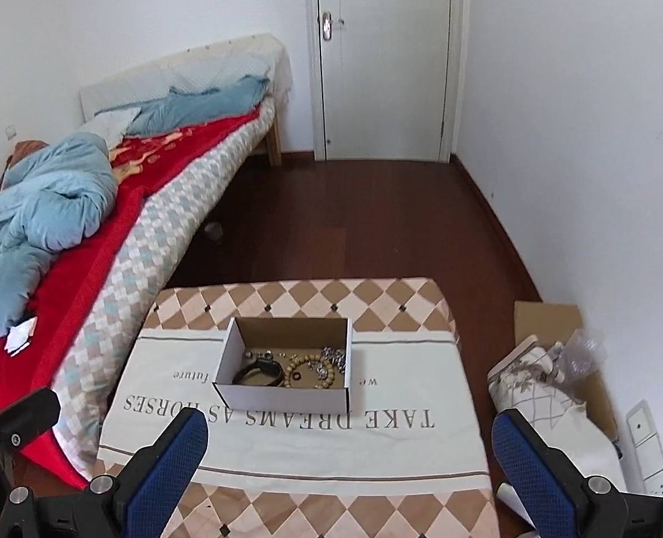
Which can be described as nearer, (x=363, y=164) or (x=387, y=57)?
(x=387, y=57)

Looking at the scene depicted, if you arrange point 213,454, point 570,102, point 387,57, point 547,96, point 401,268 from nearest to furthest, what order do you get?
1. point 213,454
2. point 570,102
3. point 547,96
4. point 401,268
5. point 387,57

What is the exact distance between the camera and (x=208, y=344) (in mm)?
555

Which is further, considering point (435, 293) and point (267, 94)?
point (267, 94)

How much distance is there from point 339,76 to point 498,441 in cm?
225.9

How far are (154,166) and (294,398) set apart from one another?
120.1cm

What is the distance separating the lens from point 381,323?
1.878 feet

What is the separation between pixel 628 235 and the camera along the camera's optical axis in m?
0.617

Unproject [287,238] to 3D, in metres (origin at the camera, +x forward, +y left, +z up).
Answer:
(1.593, 0.203, 0.146)

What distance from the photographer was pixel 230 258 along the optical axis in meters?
1.494

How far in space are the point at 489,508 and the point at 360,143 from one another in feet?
7.413

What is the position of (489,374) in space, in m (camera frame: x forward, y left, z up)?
(0.831, -0.431, -0.279)

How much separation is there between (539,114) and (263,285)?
116.5 cm

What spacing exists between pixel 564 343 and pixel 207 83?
89.93 inches

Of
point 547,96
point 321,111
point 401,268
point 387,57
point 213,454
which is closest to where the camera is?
point 213,454

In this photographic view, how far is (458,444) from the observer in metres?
0.394

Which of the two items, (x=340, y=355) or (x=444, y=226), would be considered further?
(x=444, y=226)

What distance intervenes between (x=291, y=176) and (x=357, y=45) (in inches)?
37.79

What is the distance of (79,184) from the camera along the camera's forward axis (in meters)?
0.754

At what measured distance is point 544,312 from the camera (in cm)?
82.5

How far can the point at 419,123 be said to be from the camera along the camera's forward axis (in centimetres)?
211.6

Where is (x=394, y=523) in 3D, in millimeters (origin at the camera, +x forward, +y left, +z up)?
(320, -73, -299)

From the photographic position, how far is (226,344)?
469 mm
